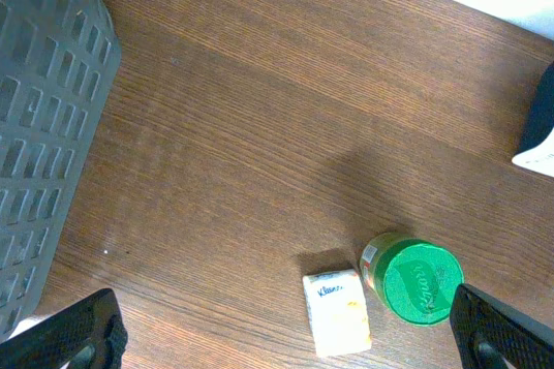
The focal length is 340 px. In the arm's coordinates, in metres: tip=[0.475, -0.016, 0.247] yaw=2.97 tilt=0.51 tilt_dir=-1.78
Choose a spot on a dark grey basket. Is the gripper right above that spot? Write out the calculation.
Dark grey basket: pixel (37, 47)
Where the gripper would land: (280, 233)
Gap right in the picture ≈ -0.162 m
Gap up in the picture ≈ 0.130 m
Picture right, in the arm's axes = (cos(yaw), sin(yaw)) = (cos(2.97), sin(2.97)) = (-0.985, 0.171)
Picture up, in the arm's axes = (-sin(yaw), cos(yaw)) = (-0.171, -0.985)
Move = gap right × picture right + gap up × picture up = -0.162 × (-0.985, 0.171) + 0.130 × (-0.171, -0.985) = (0.137, -0.156) m
New position = tip + move = (0.475, -0.016) + (0.137, -0.156) = (0.612, -0.172) m
Length of the move = √(0.137² + (-0.156)²) = 0.208 m
Lined up (within 0.02 m)? 0.208 ≥ 0.02, so no
